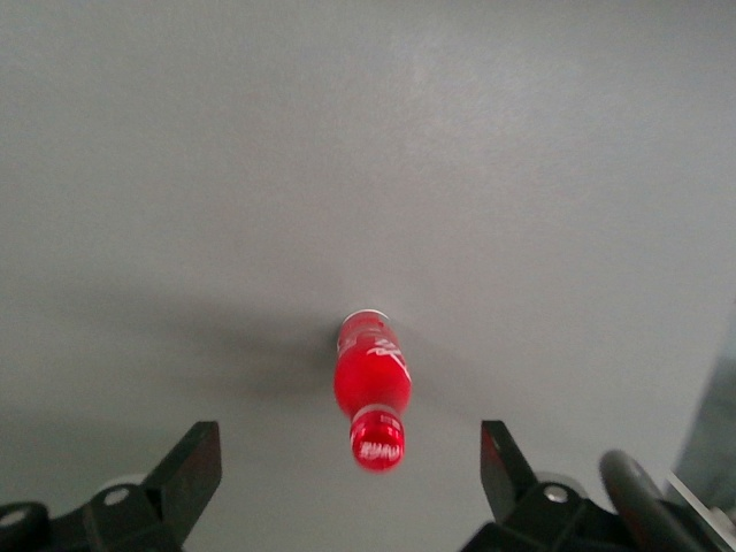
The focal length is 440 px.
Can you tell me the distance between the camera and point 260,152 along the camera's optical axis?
1.132ft

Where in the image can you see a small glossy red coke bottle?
[370,389]

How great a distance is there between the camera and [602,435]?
423 millimetres

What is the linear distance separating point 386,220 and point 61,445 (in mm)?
347

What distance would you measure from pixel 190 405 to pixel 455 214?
28.3 cm

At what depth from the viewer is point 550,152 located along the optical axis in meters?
0.362

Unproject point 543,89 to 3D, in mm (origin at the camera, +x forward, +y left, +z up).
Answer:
(350, -135, 149)

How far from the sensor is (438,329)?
1.267ft

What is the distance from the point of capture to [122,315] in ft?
1.201

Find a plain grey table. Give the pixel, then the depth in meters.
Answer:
[368, 150], 0.350 meters

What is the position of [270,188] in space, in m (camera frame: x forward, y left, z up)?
(0.351, 0.081, 0.070)

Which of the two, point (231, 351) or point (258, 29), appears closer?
point (258, 29)

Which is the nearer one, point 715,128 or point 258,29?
point 258,29

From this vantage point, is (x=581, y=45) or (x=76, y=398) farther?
(x=76, y=398)

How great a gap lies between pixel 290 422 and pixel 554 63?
37.2cm

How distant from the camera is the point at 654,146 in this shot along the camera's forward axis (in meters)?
0.365

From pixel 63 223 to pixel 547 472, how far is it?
0.480 meters

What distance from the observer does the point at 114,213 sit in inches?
13.65

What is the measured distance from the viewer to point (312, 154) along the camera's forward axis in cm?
34.8
